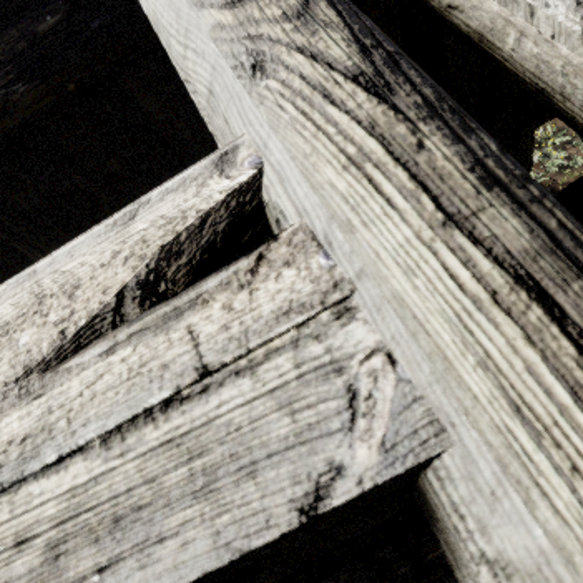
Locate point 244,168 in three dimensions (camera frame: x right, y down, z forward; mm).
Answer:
(-74, -198, 868)

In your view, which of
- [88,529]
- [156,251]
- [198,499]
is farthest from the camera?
[156,251]

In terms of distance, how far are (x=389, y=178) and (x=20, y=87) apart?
2380 millimetres

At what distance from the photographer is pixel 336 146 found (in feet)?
2.45

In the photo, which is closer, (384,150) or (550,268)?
(550,268)

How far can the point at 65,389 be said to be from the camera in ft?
2.61

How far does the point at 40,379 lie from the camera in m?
0.83

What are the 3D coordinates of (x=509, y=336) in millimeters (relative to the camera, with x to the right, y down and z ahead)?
(226, 47, 543)

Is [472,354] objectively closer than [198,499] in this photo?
Yes

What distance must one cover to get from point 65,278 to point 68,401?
239 millimetres

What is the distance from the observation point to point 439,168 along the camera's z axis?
0.68 meters

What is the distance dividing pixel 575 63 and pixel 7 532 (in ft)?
3.75

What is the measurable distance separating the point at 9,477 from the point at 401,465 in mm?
555

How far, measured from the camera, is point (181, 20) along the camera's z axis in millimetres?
1111

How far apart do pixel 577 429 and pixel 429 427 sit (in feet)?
0.48

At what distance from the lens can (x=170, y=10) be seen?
1162 millimetres

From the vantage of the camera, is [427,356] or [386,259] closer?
[427,356]

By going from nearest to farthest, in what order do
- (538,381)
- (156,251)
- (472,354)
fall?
(538,381)
(472,354)
(156,251)

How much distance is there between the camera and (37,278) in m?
0.95

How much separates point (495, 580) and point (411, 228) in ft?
1.27

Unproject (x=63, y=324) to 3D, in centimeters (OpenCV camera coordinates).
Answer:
(-37, 6, 89)

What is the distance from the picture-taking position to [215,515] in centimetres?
62

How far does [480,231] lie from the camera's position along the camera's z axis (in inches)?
24.2
